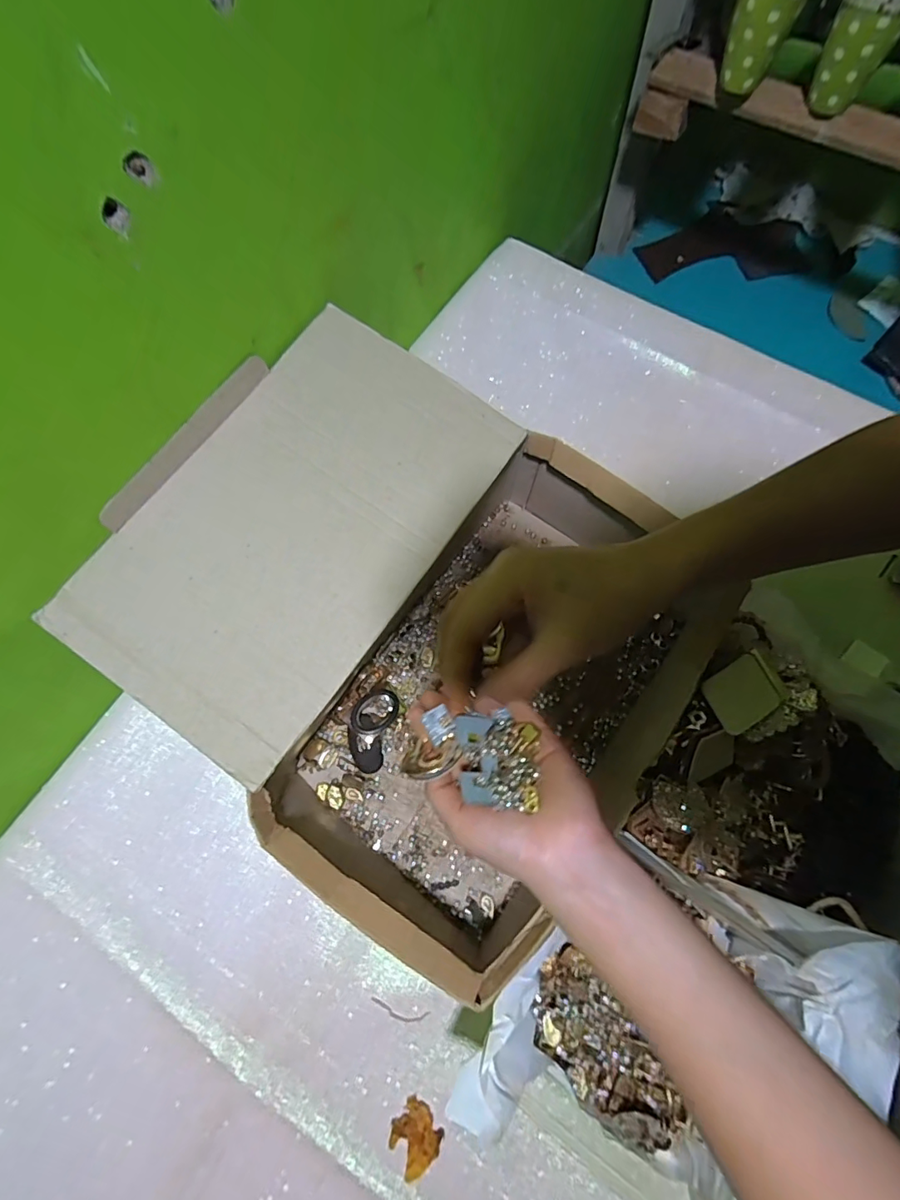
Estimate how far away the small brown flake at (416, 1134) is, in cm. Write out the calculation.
Edges: (415, 1096), (409, 1184)
True size ≈ 6.1 cm
Size in the image = √((415 − 409)² + (1184 − 1096)²) = 88 px
Focal length ≈ 500 px
Distance from the camera = focal length × true size / size in the image = 500 × 6.1 / 88 = 34.7 cm
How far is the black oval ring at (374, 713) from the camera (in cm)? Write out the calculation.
Edges: (350, 711), (399, 711)
True size ≈ 4.1 cm
Size in the image = 399 − 350 = 49 px
Distance from the camera = focal length × true size / size in the image = 500 × 4.1 / 49 = 41.8 cm
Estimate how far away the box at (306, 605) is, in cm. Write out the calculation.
Edges: (119, 489), (621, 825)
True size ≈ 46.8 cm
Size in the image = √((621 − 119)² + (825 − 489)²) = 604 px
Distance from the camera = focal length × true size / size in the image = 500 × 46.8 / 604 = 38.7 cm
